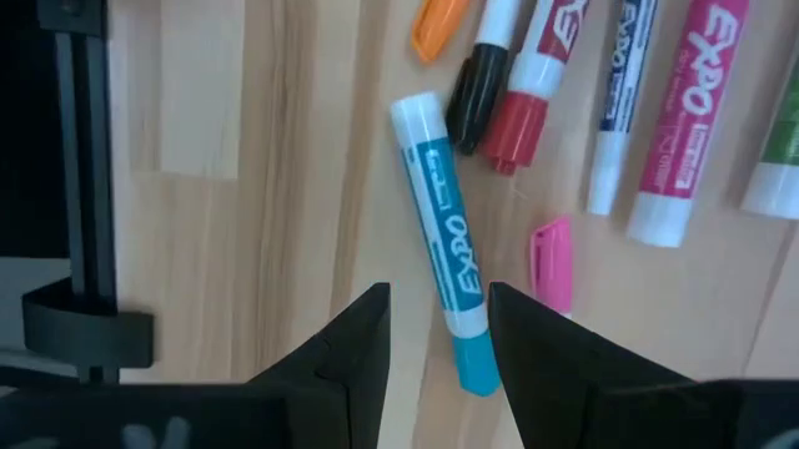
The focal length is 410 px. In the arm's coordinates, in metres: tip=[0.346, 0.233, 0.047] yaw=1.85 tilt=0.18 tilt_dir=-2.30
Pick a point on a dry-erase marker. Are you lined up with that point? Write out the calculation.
Dry-erase marker: pixel (700, 57)
Spot straight below the gripper: (441, 253)
Offset right in the image: about 0.082 m
Offset up in the image: about 0.069 m
Image right, in the arm's axes = (cos(yaw), sin(yaw)) = (cos(1.85), sin(1.85)) = (-0.276, 0.961)
Image up, in the arm's axes = (-sin(yaw), cos(yaw)) = (-0.961, -0.276)
Move = offset right * image right + offset up * image up = 0.082 * (-0.276, 0.961) + 0.069 * (-0.961, -0.276) = (-0.089, 0.060) m
New position = tip + move = (0.346, 0.233) + (-0.089, 0.060) = (0.257, 0.293) m
Length of the move = sqrt((-0.089)^2 + 0.060^2) = 0.107 m
Lined up (within 0.02 m)? 0.107 >= 0.02, so no
